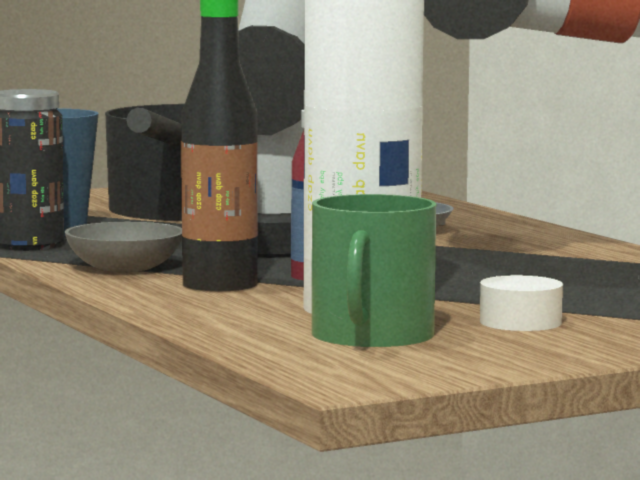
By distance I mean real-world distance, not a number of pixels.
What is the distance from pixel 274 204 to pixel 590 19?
323mm

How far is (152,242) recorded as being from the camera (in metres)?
1.713

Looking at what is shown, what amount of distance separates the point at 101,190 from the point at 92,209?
13.0cm

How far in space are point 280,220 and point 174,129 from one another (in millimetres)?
180

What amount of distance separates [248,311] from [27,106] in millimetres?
342

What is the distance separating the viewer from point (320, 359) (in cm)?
142.8

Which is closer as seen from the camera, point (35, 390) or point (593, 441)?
point (593, 441)

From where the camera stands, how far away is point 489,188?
2410 millimetres

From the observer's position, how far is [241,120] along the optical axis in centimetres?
164.2

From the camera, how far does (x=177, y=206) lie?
200.3 cm

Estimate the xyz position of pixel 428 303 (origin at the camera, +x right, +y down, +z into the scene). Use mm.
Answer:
(76, 45, 1485)

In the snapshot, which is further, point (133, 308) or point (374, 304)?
point (133, 308)

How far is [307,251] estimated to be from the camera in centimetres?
157.9

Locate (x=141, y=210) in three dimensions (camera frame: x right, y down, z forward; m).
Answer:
(-0.171, -0.028, 2.017)

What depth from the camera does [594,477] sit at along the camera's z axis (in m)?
2.269

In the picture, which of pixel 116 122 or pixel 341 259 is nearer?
pixel 341 259

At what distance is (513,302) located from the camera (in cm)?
152.2
